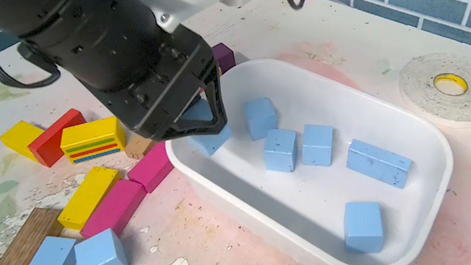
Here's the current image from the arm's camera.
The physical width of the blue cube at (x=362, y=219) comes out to 3 cm.
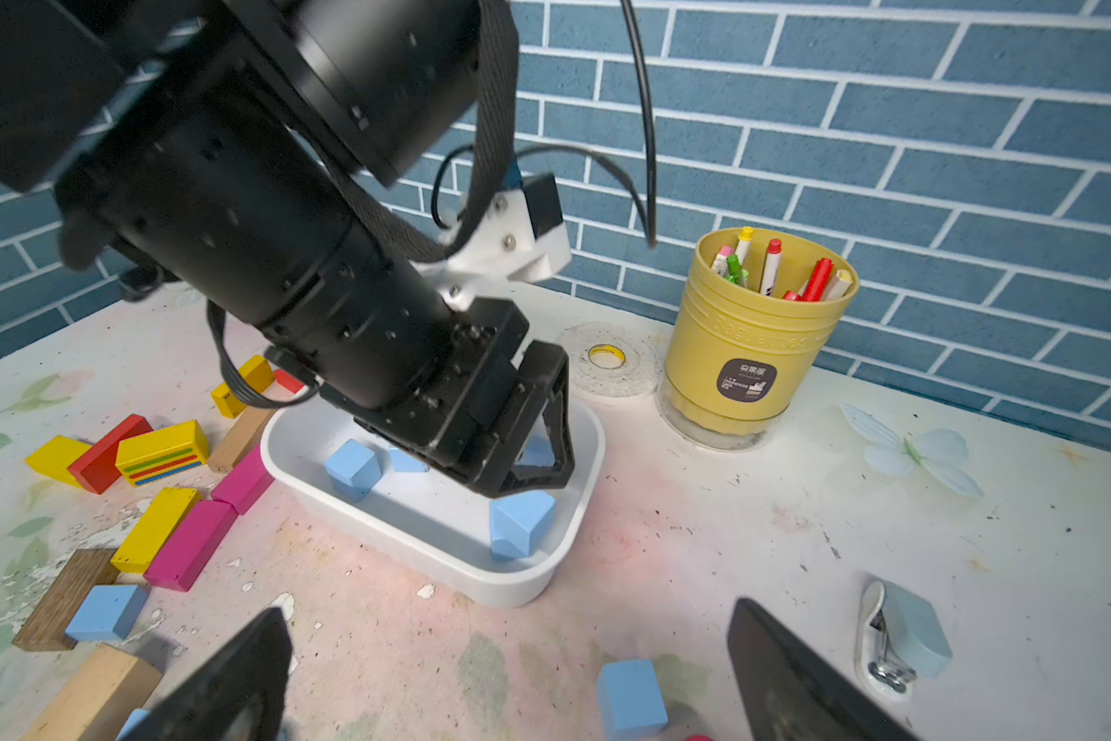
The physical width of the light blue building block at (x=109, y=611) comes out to 4 cm.
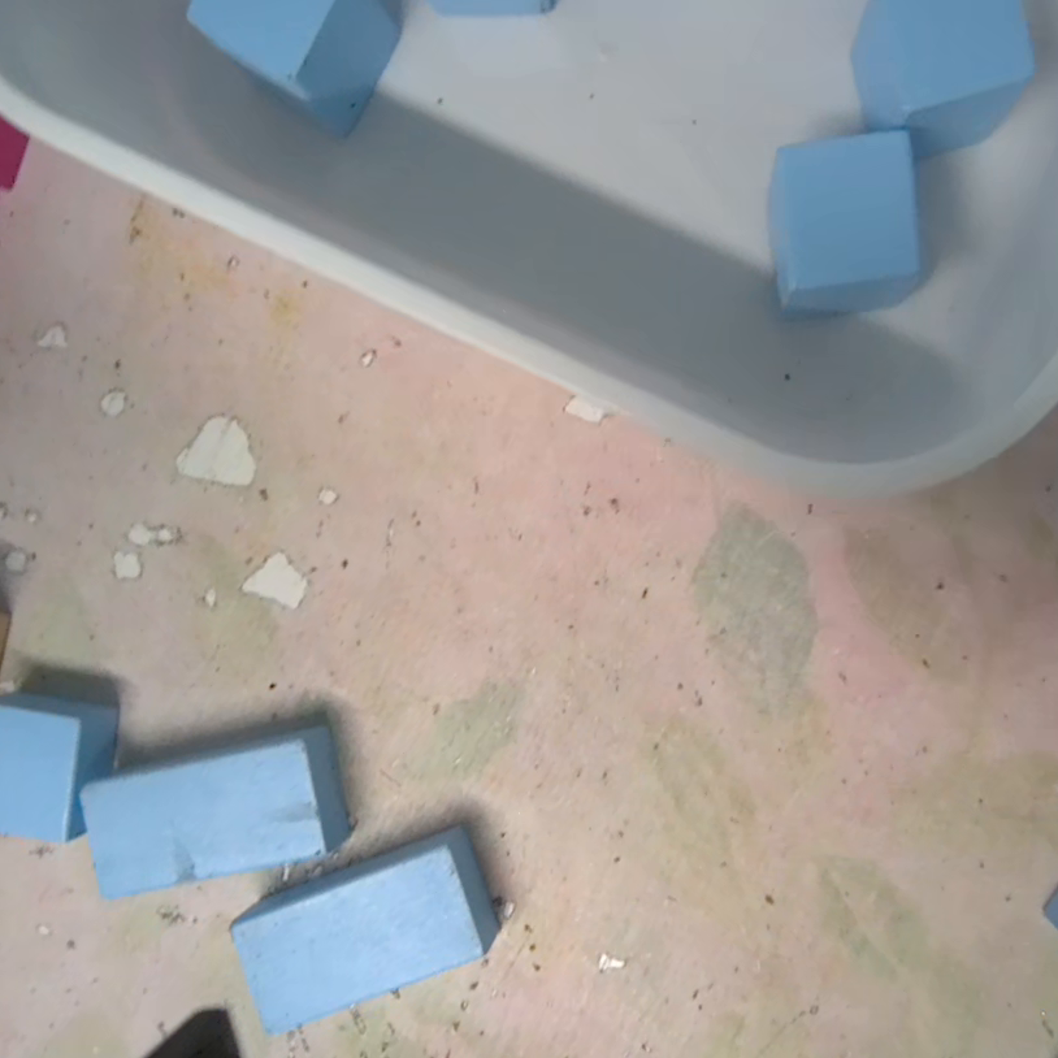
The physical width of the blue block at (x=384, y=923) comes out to 3 cm.
